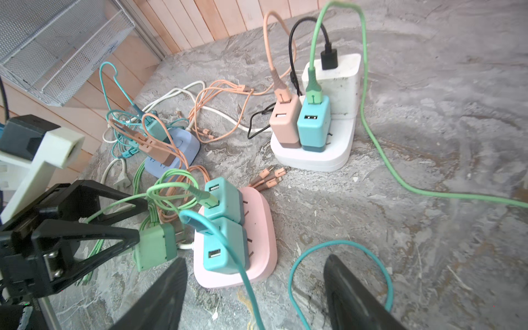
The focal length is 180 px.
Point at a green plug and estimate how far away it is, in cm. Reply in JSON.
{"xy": [154, 249], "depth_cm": 23.2}
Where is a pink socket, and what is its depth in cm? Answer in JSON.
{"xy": [264, 228], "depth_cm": 20.0}
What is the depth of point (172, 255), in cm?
24.3
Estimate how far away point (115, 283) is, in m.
0.292
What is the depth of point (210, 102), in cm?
42.6
